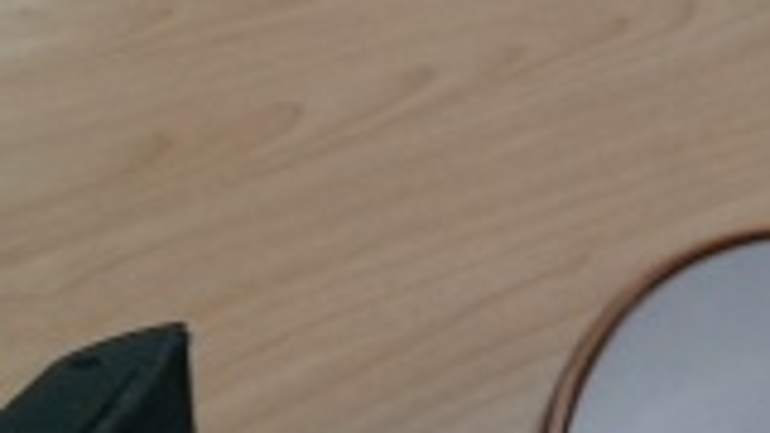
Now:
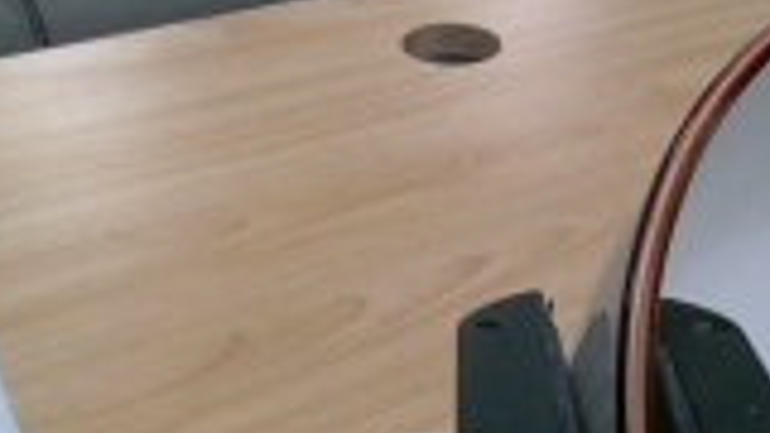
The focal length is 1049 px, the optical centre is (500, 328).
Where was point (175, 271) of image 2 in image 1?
[92, 60]
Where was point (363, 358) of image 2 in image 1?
[296, 172]
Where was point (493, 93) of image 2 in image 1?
out of view
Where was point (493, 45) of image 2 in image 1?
out of view
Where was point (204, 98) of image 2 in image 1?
out of view
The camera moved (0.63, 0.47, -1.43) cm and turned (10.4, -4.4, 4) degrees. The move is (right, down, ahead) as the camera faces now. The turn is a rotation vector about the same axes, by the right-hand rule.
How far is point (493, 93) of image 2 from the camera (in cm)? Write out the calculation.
Match in image 1: out of view, so can't triangulate
Estimated depth ≈ 47.8 cm
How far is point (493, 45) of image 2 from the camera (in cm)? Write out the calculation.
Match in image 1: out of view, so can't triangulate
Estimated depth ≈ 52.0 cm
